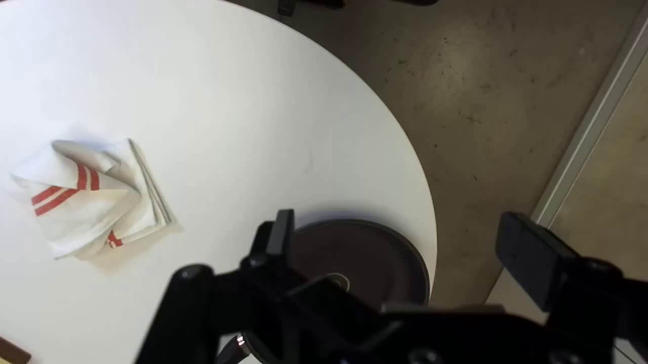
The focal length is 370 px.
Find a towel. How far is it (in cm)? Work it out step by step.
Position in the image: (86, 188)
Edge pixels: (59, 140), (112, 248)
Size in the image = sqrt((112 - 59)^2 + (248 - 140)^2) = 120 px
Physical size ≈ 15.9 cm
Depth = focal length * physical size / size in the image = 370 * 15.9 / 120 = 49.0 cm
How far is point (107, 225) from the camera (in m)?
0.49
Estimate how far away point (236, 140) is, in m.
0.53
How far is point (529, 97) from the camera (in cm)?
140.2
